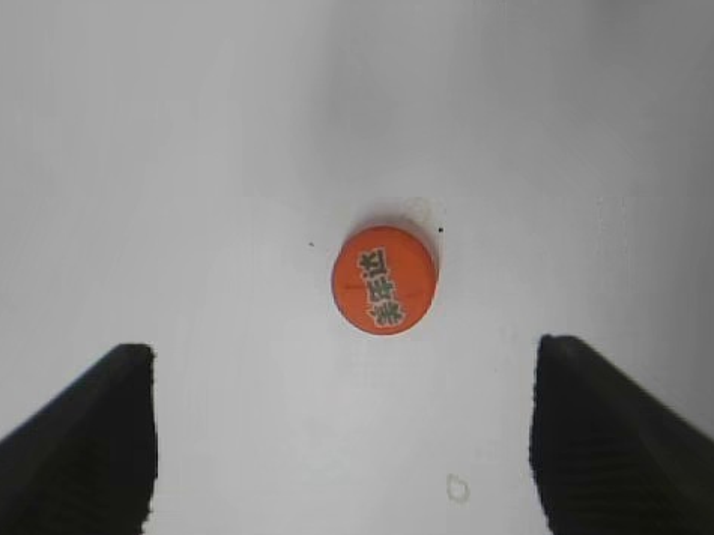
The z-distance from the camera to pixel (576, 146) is 195 millimeters.
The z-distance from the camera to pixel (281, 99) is 203 millimeters.
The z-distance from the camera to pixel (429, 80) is 196 millimeters.
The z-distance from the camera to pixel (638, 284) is 202 millimeters.
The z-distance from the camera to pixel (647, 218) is 197 millimeters.
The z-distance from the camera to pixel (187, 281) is 222 millimeters.
